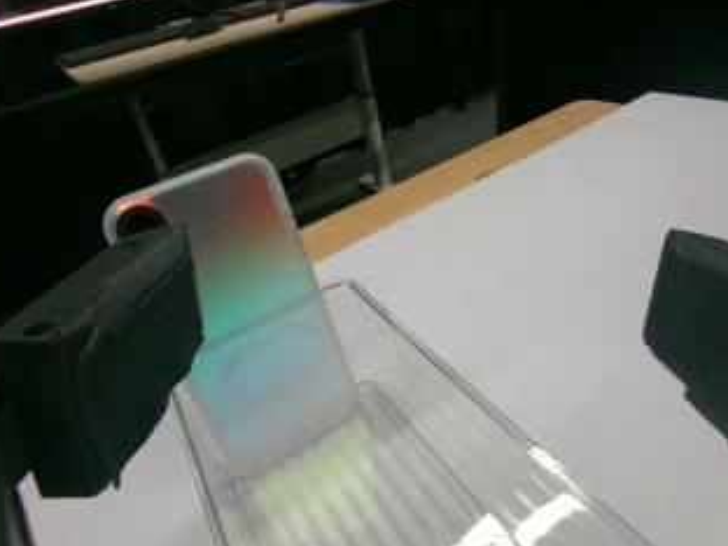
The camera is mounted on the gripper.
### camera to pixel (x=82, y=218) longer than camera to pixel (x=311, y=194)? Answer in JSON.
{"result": false}

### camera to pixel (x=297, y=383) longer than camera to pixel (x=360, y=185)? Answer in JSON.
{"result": false}

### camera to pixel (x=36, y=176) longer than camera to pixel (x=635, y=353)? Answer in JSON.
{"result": true}

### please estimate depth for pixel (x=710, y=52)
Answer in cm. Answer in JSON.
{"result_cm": 90}

